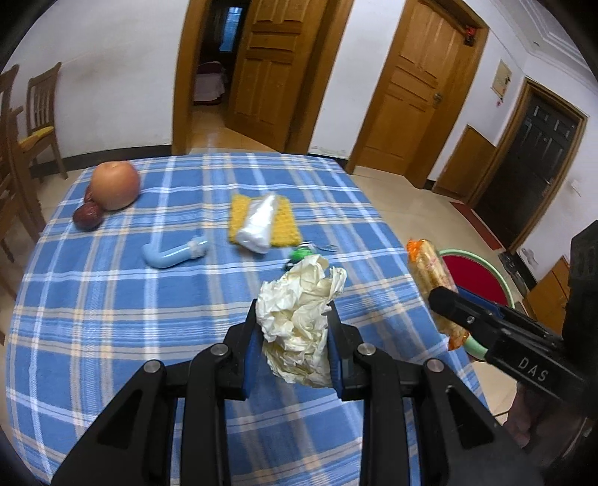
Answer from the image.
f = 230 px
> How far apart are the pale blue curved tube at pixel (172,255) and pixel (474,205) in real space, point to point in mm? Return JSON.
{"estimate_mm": 3271}
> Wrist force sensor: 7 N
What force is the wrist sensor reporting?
7 N
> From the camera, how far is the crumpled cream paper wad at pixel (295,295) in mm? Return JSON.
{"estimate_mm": 103}
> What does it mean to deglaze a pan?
Loosening browned bits with liquid
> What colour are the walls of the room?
The walls are white.
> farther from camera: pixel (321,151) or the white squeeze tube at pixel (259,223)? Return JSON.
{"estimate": "pixel (321,151)"}
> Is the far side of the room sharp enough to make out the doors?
Yes, the doors in the background are clear enough to make out easily.
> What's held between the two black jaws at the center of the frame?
It's a crumpled ball of off-white paper or similar thin material.
